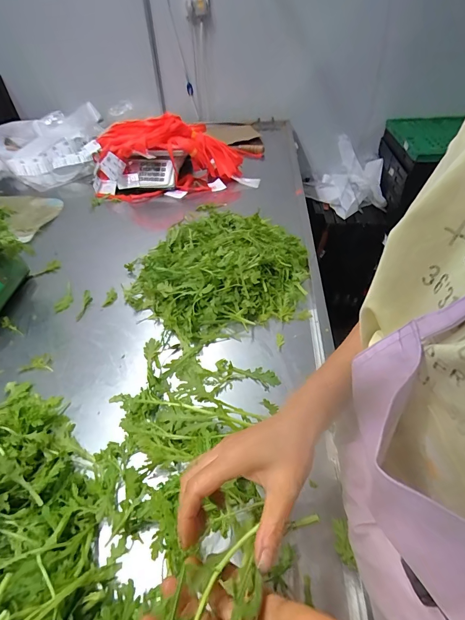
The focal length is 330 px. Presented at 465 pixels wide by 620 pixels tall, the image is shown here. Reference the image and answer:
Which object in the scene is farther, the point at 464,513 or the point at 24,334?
the point at 24,334

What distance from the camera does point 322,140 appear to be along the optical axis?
1.422 meters

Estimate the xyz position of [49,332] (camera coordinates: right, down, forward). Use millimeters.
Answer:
(-313, 38, 569)

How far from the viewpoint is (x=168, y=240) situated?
0.703m

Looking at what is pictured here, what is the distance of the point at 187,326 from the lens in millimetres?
557

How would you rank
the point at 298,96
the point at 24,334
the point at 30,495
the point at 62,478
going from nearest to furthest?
the point at 30,495, the point at 62,478, the point at 24,334, the point at 298,96

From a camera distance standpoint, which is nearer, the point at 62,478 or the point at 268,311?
the point at 62,478

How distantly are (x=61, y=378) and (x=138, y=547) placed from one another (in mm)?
269

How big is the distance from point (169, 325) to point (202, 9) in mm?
1229

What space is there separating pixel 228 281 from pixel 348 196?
928mm

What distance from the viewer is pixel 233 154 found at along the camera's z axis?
0.996 metres

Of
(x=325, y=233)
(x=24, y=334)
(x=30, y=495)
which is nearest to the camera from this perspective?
(x=30, y=495)

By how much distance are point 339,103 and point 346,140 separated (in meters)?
0.185

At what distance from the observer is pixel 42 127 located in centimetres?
113.9

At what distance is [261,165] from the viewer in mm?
1059

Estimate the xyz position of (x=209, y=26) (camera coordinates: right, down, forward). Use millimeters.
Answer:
(-84, -1019, 1190)

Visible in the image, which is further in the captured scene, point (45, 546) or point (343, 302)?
point (343, 302)

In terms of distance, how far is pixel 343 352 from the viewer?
0.336 meters

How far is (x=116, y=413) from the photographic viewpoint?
0.472m

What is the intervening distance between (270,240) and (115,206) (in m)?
0.471

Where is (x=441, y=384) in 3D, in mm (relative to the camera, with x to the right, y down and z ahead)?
(130, 47, 206)

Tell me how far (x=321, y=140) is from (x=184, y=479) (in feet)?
4.909

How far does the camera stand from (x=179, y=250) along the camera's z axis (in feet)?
2.138
